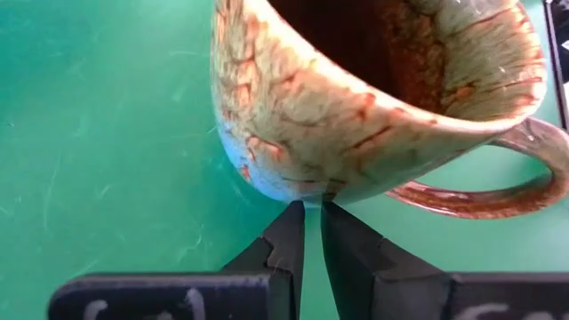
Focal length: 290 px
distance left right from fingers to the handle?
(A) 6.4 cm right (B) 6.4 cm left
A
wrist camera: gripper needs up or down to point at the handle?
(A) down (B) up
B
